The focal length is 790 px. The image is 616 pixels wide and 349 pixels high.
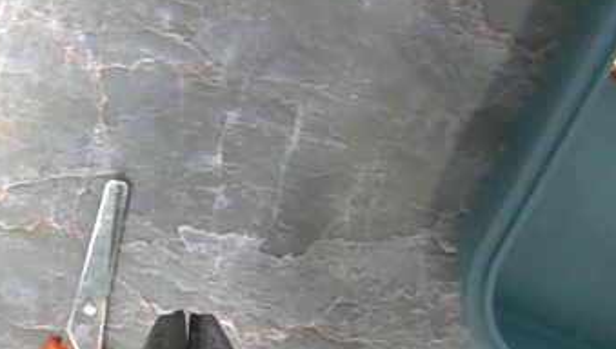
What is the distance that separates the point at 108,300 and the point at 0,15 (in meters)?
0.07

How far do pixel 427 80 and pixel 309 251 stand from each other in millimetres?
47

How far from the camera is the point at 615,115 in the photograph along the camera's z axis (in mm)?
186

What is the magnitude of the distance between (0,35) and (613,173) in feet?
0.46

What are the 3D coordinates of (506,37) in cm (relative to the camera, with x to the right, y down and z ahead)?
(4.2, -2.9, 18.2)

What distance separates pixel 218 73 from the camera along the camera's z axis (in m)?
0.18

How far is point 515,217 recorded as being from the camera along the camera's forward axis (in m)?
0.16

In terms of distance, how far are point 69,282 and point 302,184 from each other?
0.06 m

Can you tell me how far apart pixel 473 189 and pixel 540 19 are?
39 millimetres

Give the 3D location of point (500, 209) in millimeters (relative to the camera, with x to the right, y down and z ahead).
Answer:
(37, 7, 161)

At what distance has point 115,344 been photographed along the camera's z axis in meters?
0.19

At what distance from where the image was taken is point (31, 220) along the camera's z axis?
7.13 inches

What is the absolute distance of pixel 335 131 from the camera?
0.18 meters

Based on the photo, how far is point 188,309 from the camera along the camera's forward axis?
0.621ft

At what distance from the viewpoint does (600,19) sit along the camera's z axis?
157mm

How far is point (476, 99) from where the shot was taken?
0.18 meters

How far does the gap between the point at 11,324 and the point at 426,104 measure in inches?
4.44

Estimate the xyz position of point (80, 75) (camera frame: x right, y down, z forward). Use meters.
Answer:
(-0.052, -0.022, 0.175)
